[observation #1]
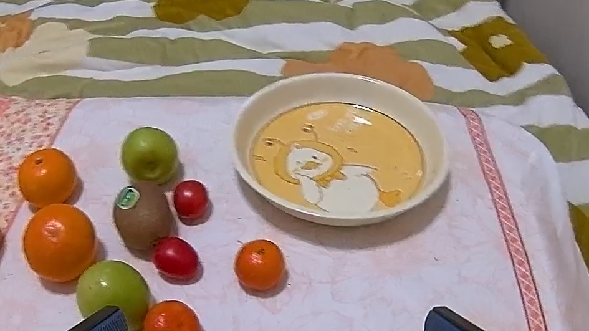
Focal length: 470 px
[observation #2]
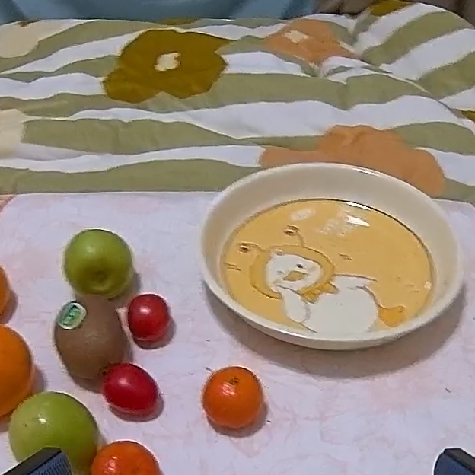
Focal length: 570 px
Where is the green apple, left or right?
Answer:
left
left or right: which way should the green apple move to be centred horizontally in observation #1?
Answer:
right
